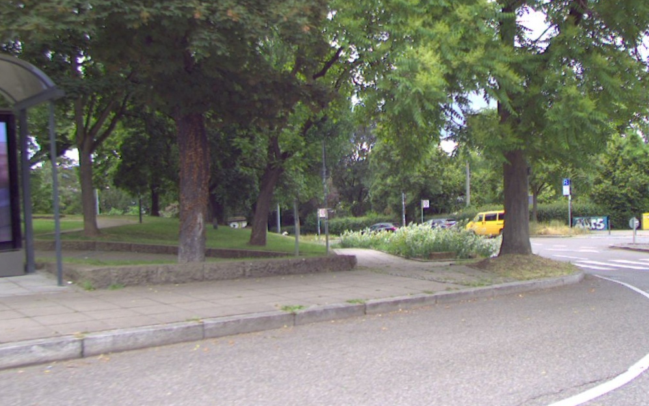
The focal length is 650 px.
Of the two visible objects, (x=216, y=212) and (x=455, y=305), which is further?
(x=216, y=212)

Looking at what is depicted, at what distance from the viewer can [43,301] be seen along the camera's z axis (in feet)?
24.3

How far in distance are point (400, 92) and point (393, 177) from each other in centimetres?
4721

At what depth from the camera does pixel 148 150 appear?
2166 cm

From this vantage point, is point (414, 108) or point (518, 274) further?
point (518, 274)

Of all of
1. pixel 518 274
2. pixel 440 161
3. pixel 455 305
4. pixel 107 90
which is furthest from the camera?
pixel 440 161

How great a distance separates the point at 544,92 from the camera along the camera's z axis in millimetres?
10890

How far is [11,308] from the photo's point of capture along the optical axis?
689 cm

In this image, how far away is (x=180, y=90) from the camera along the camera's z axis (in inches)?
391

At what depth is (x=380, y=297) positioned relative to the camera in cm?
830

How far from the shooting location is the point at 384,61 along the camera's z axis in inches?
380

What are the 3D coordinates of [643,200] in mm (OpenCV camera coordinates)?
(25319, -188, 50843)

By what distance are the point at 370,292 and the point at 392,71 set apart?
2848 mm

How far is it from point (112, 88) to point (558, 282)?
42.8 ft

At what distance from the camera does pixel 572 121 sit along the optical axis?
33.1 ft

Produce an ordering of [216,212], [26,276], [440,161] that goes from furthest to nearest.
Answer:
[440,161]
[216,212]
[26,276]

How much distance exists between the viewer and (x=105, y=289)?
8.45m

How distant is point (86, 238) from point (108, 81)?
4452 millimetres

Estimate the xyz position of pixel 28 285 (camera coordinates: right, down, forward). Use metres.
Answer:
(-3.87, 1.04, 8.52)

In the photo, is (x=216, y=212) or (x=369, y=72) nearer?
(x=369, y=72)

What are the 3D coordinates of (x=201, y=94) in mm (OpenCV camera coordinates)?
(-1938, -1652, 10248)

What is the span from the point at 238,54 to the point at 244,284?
10.00 feet

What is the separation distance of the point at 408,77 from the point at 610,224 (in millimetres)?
47933
